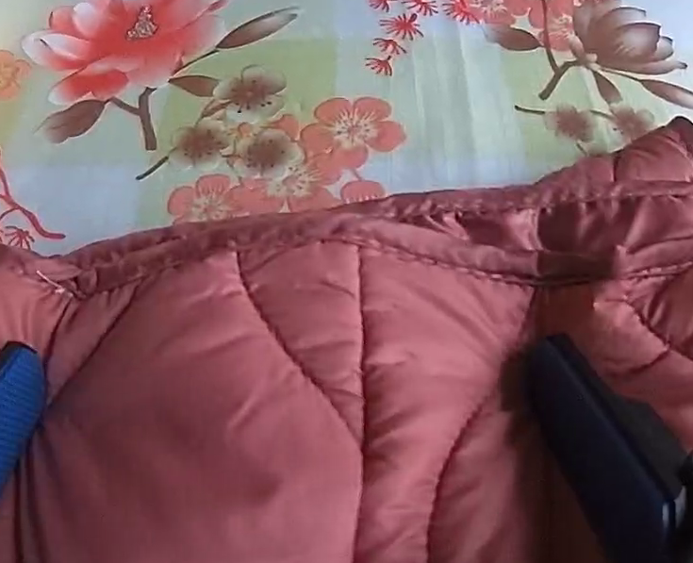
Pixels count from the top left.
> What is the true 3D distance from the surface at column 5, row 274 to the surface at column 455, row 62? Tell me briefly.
Just about 156 mm.
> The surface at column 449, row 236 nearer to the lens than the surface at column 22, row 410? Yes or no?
No
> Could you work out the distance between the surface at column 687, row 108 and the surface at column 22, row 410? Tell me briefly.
My estimate is 219 mm.
